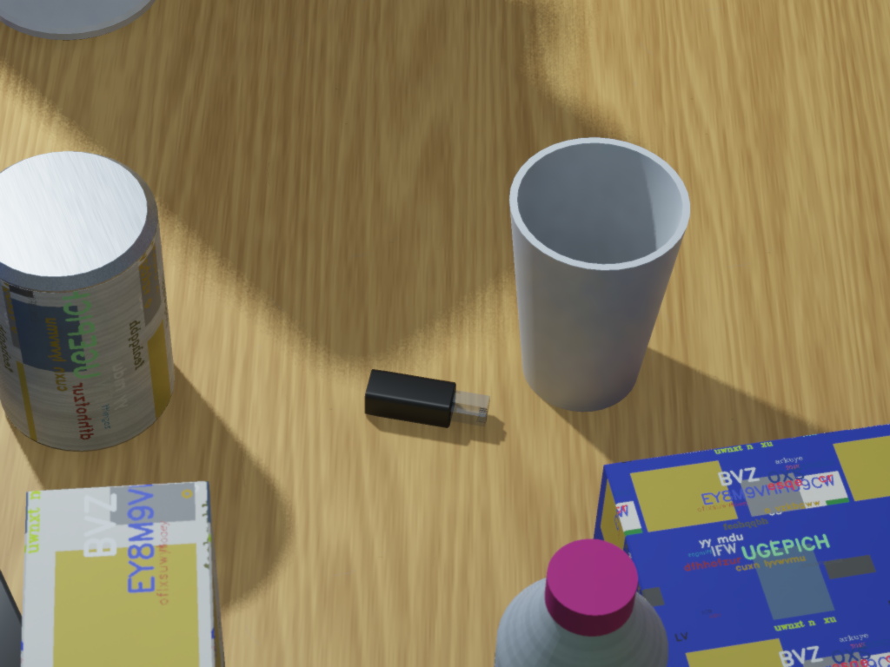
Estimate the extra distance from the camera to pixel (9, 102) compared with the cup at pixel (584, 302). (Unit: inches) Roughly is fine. 7 inches
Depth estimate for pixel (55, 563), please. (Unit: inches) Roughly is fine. 28 inches
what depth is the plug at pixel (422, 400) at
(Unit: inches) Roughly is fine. 37 inches
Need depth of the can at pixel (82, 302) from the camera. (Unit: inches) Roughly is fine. 34 inches
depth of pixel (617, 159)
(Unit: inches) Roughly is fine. 36 inches
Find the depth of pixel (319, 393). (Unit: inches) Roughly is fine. 38 inches
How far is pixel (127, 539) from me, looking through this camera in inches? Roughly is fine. 28 inches
